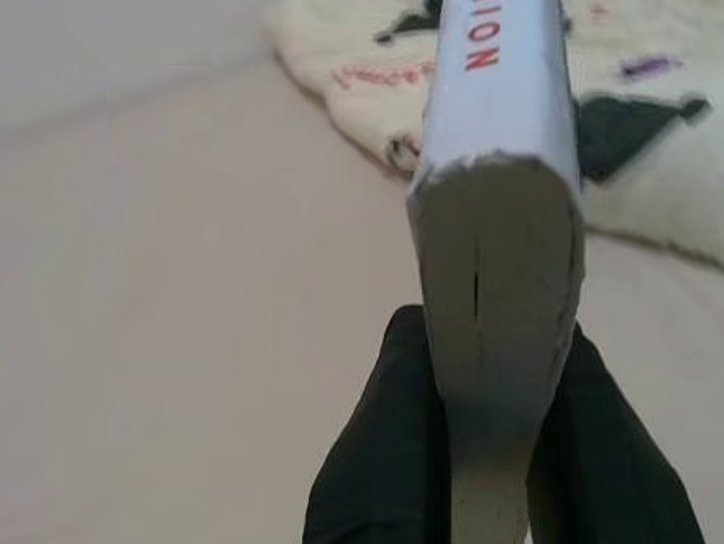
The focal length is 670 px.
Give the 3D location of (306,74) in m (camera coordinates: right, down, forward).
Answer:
(-0.062, -0.222, 0.758)

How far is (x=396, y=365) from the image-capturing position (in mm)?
79

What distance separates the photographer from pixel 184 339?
488 millimetres

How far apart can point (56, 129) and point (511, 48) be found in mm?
880

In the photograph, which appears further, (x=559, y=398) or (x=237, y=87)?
(x=237, y=87)

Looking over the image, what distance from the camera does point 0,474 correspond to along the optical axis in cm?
42.7

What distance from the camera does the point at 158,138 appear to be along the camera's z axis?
775 mm

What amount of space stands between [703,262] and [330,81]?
0.426 meters

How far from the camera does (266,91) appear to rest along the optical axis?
80.7cm

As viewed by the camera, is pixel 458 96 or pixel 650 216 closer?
pixel 458 96

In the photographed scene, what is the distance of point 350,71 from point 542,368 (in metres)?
0.666

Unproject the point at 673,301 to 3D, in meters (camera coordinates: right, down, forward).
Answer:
(0.197, 0.019, 0.409)

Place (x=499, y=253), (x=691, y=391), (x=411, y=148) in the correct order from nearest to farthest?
1. (x=499, y=253)
2. (x=691, y=391)
3. (x=411, y=148)

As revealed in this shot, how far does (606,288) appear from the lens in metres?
0.433

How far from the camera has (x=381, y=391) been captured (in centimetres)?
7.6

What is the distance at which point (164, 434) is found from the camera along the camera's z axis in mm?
422

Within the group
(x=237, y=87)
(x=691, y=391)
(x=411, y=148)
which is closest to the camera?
(x=691, y=391)

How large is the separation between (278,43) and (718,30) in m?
0.504

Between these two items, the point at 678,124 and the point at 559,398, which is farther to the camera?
the point at 678,124

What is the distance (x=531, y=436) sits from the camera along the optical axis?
77 millimetres

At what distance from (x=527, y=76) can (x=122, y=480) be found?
39.3 centimetres

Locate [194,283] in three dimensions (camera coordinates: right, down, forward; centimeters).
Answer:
(-12.9, 0.9, 53.7)

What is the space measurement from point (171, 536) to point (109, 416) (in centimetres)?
11.0
